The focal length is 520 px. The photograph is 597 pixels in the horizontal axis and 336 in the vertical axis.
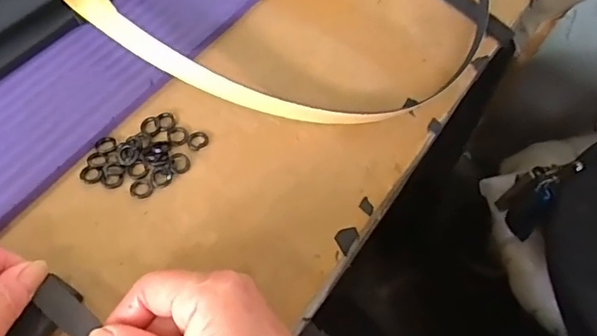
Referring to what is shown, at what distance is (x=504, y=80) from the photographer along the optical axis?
75.7 cm

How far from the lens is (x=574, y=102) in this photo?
32.37 inches

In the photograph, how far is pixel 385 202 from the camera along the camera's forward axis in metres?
0.333

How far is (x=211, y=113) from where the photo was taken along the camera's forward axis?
12.90 inches

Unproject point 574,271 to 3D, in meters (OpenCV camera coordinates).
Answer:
(0.279, 0.104, 0.555)

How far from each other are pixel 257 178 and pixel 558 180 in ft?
1.439

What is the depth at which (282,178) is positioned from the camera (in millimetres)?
309

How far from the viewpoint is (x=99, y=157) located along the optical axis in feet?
1.003

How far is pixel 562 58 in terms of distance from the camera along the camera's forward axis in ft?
2.683

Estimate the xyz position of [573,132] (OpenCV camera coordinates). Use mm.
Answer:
(422, -55, 836)

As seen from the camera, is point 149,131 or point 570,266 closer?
point 149,131

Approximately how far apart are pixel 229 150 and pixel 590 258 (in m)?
0.415

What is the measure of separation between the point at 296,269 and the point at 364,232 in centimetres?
5.1

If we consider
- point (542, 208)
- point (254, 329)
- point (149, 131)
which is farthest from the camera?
point (542, 208)

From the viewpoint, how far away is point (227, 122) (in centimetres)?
32.5

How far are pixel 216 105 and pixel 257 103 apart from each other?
0.104 feet

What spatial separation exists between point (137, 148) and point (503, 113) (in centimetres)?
63.2

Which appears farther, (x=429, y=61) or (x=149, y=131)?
(x=429, y=61)

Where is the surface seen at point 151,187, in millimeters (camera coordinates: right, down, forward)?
(-86, 12, 298)

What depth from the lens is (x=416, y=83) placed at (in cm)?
35.5

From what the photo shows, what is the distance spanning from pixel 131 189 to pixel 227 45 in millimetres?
127

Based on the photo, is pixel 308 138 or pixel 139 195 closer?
pixel 139 195

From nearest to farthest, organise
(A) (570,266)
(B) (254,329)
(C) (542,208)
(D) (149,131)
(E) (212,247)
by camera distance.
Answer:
(B) (254,329), (E) (212,247), (D) (149,131), (A) (570,266), (C) (542,208)
